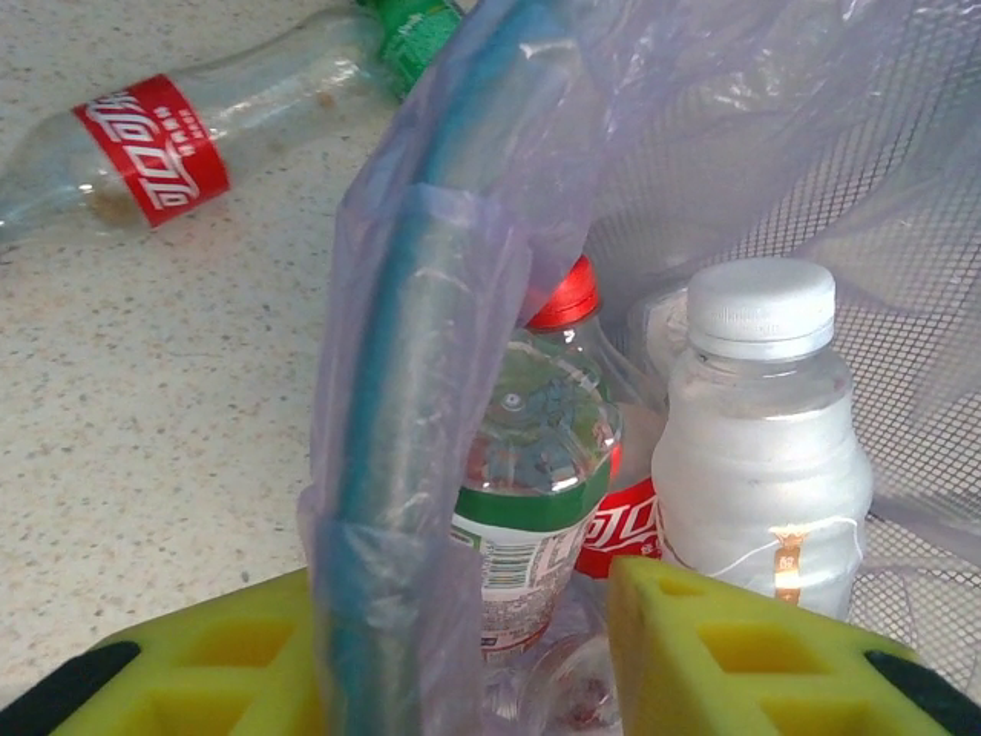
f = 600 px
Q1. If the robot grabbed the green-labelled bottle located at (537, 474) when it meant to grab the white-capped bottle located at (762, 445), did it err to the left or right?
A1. Left

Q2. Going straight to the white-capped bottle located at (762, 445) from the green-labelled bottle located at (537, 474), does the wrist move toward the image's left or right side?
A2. Right

